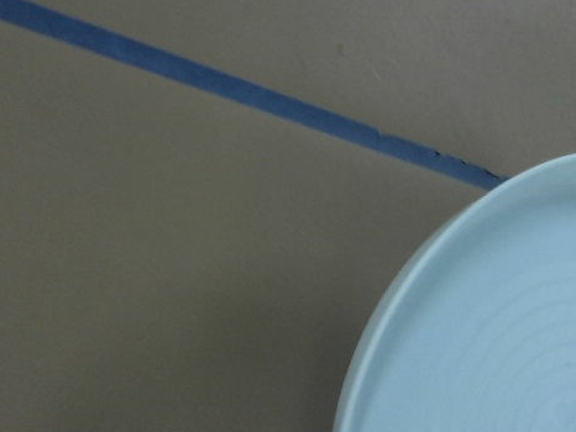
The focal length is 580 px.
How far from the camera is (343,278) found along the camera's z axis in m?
0.252

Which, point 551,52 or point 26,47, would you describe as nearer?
point 26,47

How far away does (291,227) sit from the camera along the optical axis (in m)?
0.245

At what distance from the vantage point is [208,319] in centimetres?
23.2

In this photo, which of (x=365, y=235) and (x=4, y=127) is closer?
(x=4, y=127)

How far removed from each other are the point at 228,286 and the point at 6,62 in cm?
11.7

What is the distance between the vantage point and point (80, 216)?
0.217 m

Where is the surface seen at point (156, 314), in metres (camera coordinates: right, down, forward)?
(-0.051, 0.038, 0.225)

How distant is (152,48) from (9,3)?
5.2cm

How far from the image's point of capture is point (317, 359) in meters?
0.246

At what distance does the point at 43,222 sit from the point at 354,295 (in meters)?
0.129

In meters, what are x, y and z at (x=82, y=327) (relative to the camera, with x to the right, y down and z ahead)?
(-0.076, 0.041, 0.216)

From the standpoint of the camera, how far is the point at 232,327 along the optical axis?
23.5 centimetres

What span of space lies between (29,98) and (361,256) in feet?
0.482

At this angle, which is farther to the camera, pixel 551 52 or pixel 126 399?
pixel 551 52

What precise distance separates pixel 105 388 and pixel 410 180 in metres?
0.155

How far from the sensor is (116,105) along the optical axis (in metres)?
0.223

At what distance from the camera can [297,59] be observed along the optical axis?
0.250 meters

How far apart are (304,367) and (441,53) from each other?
0.158 metres

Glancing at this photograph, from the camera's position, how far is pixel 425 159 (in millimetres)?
268

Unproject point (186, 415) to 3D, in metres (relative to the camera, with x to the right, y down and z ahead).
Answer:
(-0.039, 0.077, 0.227)
